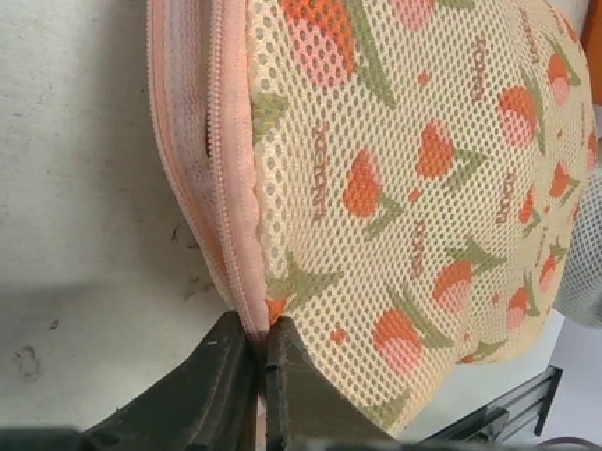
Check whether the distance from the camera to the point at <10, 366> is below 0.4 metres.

yes

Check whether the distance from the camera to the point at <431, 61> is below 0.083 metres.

no

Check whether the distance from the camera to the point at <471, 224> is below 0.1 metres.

no

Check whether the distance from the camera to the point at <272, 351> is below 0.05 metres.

no

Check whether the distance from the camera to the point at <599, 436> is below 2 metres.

yes

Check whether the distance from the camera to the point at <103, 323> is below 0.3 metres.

yes

